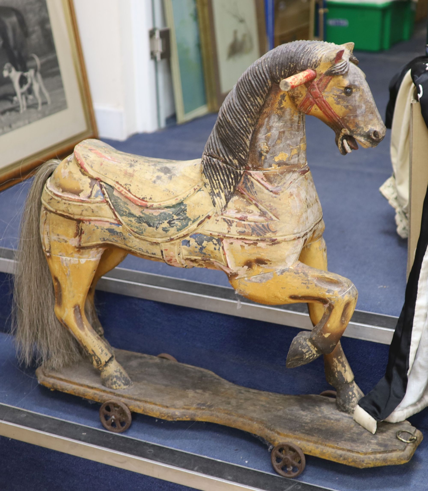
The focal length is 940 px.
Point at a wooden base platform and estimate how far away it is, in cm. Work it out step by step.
Position in the image: (239, 408)
Opposite edges: (42, 367), (413, 450)
Size in the image = sqrt((413 - 42)**2 + (450 - 367)**2) = 380 px
Real size ~ 84.8 cm
Distance = focal length * real size / size in the image = 940 * 84.8 / 380 = 209.8 cm
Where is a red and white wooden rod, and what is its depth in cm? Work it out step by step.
Position in the image: (297, 79)
Opposite edges: (279, 87), (316, 72)
Size in the image = sqrt((316 - 279)**2 + (87 - 72)**2) = 40 px
Real size ~ 7.2 cm
Distance = focal length * real size / size in the image = 940 * 7.2 / 40 = 169.2 cm
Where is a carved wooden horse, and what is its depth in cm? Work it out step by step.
Position in the image: (204, 215)
Opposite edges: (18, 306), (384, 126)
Size in the image = sqrt((384 - 18)**2 + (306 - 126)**2) = 408 px
Real size ~ 82.2 cm
Distance = focal length * real size / size in the image = 940 * 82.2 / 408 = 189.4 cm
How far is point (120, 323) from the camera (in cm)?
246.3
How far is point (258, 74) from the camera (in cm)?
176.0
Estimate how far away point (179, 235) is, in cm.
191.0
